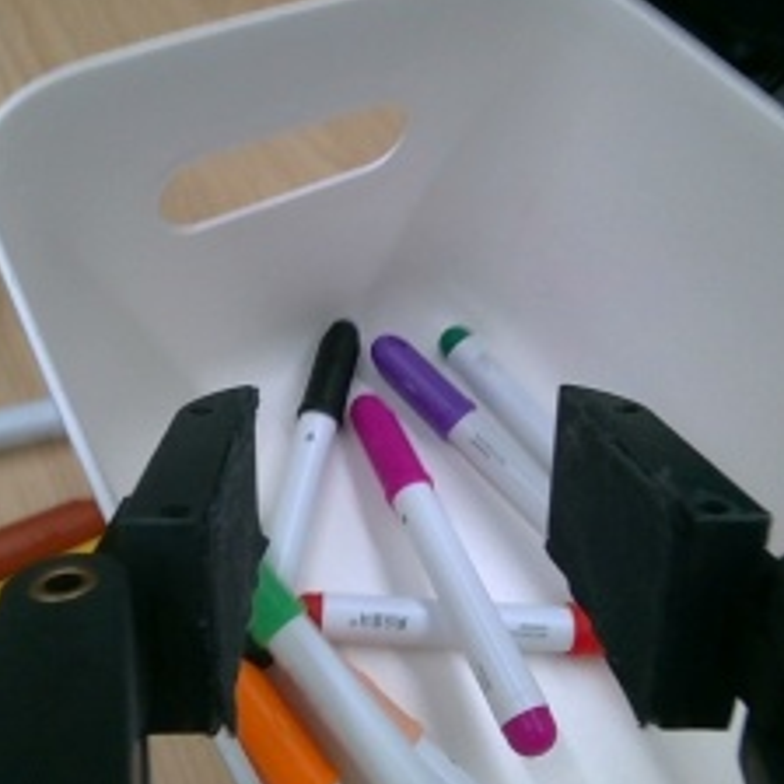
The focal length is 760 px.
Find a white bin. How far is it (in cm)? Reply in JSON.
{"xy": [603, 211], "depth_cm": 24.4}
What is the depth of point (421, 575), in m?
0.27
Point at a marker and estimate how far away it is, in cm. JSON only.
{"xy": [509, 687], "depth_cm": 22.3}
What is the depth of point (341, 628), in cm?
24.5
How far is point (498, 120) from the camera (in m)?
0.24
